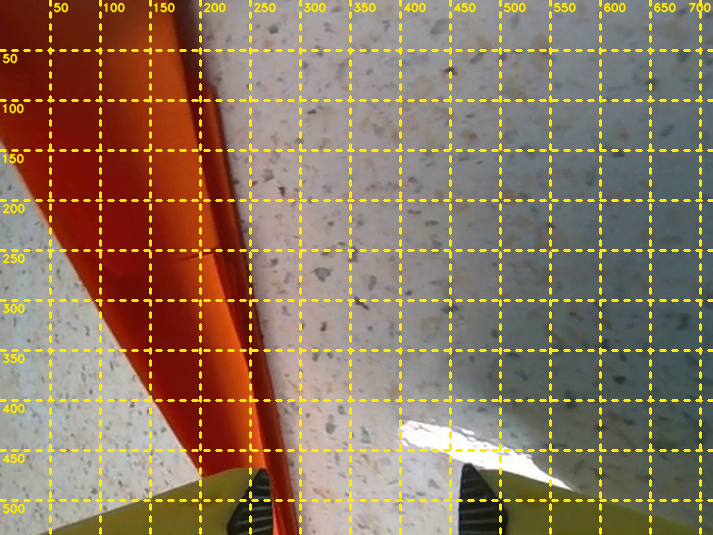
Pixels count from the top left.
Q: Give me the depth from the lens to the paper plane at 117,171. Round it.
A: 17cm.
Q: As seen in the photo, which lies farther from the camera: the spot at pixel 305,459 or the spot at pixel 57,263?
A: The spot at pixel 57,263.
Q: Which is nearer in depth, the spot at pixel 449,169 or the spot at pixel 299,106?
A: The spot at pixel 449,169.
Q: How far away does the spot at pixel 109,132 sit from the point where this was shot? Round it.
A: 16cm.
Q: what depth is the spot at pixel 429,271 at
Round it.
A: 11cm.
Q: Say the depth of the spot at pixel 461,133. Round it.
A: 10cm.
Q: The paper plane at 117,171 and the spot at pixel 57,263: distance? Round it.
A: 6cm.
